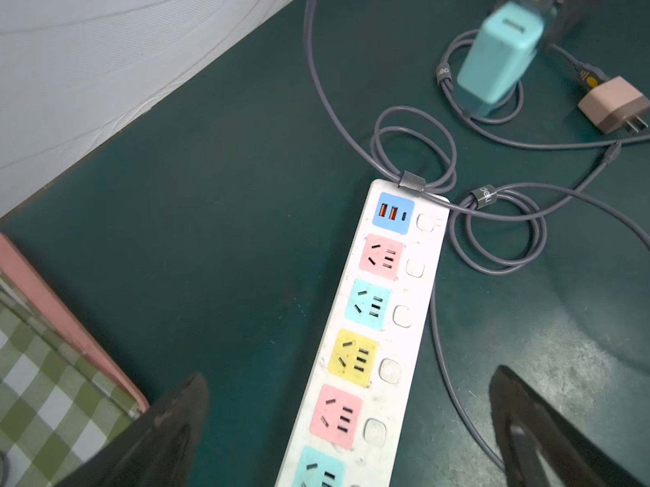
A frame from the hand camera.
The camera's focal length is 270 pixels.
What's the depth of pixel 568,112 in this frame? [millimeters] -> 301 millimeters.
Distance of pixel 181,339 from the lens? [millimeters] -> 274 millimeters.
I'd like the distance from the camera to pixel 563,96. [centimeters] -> 31 centimeters.
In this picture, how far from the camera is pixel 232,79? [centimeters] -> 37 centimeters.
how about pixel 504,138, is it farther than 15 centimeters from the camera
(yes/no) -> Yes.
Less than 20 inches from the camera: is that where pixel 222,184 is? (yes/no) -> Yes.
